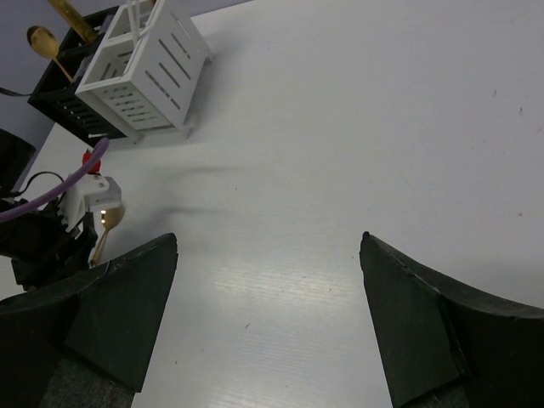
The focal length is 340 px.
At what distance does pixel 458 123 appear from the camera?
0.379 meters

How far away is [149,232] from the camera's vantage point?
1.573 ft

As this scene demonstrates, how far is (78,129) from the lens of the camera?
23.11 inches

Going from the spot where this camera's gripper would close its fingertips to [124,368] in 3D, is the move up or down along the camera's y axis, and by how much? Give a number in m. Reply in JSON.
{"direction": "down", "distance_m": 0.032}

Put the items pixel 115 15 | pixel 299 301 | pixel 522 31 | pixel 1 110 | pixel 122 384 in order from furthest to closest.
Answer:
pixel 1 110
pixel 115 15
pixel 522 31
pixel 299 301
pixel 122 384

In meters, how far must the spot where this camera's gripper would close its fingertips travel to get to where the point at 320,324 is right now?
0.224

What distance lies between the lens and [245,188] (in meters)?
0.451

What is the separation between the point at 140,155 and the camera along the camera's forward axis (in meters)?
0.562

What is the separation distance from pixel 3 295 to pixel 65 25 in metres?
0.624

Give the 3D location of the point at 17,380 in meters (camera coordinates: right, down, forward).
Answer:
(-0.049, 0.034, 0.063)

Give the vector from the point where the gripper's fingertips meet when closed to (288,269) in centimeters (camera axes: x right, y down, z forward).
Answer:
(1.6, 5.7, 22.9)

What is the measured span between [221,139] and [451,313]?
471 millimetres

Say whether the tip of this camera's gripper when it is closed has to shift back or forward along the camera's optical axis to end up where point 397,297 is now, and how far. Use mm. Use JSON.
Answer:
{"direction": "back", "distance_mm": 48}

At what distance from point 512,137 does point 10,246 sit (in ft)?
1.804

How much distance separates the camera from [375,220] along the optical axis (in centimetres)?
36.6

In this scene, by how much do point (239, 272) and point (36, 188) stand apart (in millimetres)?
498

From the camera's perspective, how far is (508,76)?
38.2 cm

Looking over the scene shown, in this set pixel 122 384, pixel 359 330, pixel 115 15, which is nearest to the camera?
pixel 122 384

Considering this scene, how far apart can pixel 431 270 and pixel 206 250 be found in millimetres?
360

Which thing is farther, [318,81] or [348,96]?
[318,81]

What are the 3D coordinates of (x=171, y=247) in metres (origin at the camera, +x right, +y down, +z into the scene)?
(-0.046, 0.020, 0.143)

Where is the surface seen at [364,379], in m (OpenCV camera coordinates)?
(0.079, 0.164, 0.305)

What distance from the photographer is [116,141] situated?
606mm

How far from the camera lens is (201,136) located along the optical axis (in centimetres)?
52.6

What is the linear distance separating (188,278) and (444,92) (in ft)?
1.287

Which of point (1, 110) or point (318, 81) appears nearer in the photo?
point (318, 81)

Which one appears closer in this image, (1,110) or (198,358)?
(198,358)
